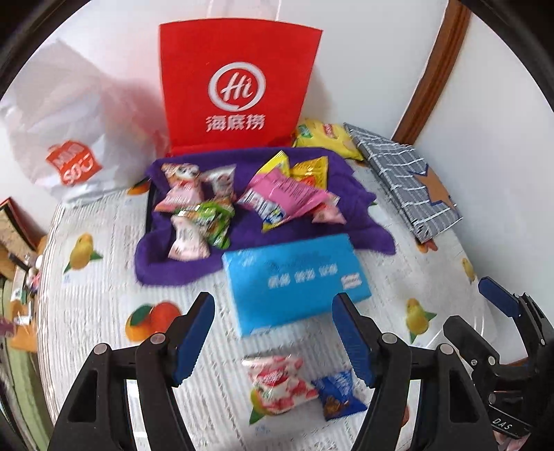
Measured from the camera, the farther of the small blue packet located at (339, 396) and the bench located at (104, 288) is the bench.
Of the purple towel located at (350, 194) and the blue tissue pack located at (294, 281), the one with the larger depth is the purple towel.
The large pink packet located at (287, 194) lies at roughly 27.0 centimetres from the camera.
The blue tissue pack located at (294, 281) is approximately 8.2 centimetres in width.
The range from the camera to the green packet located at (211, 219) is 24.1 centimetres.
